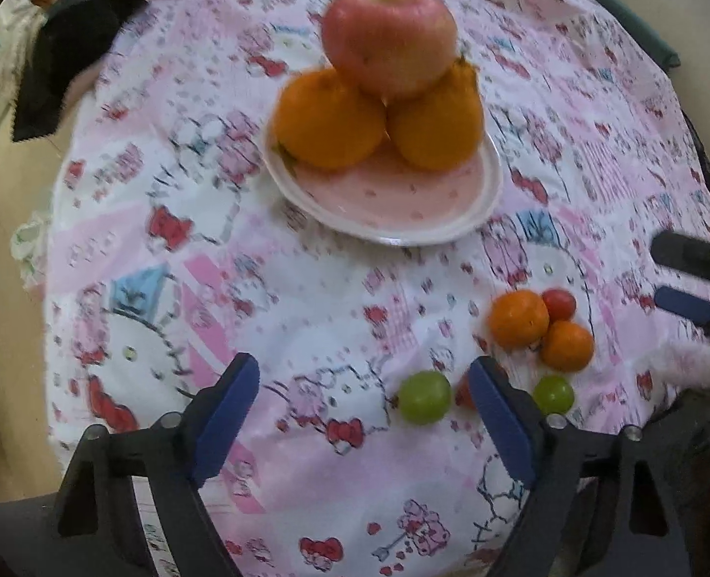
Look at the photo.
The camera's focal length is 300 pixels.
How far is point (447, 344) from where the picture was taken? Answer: 19.8 cm.
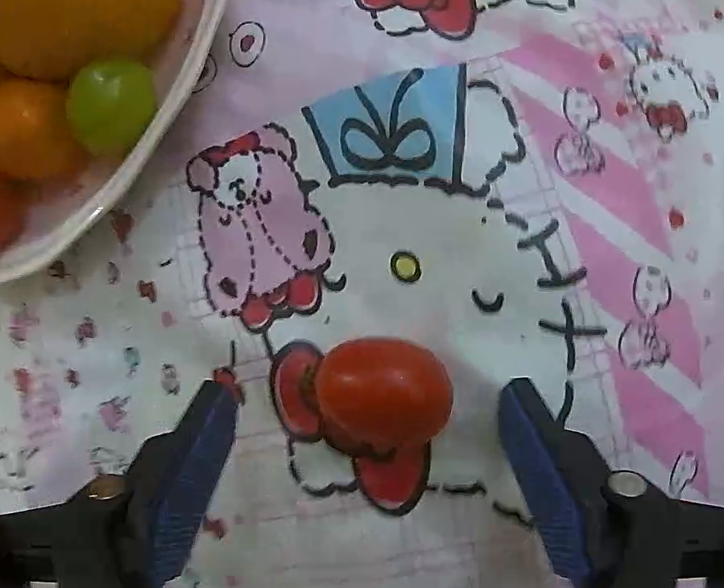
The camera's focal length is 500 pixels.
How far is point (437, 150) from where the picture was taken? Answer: 13.6 cm.
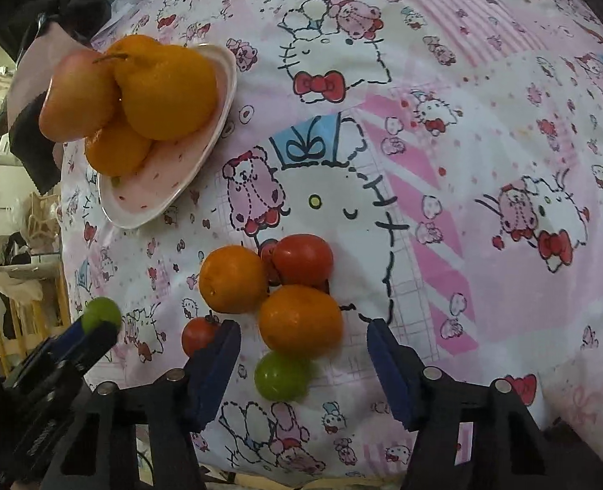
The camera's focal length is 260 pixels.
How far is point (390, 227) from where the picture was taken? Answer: 13.4 cm.
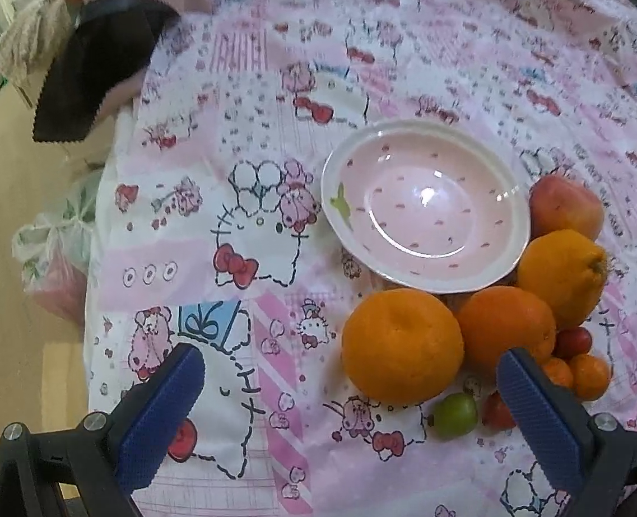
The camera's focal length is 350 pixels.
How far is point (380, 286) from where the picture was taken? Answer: 27.6 cm.
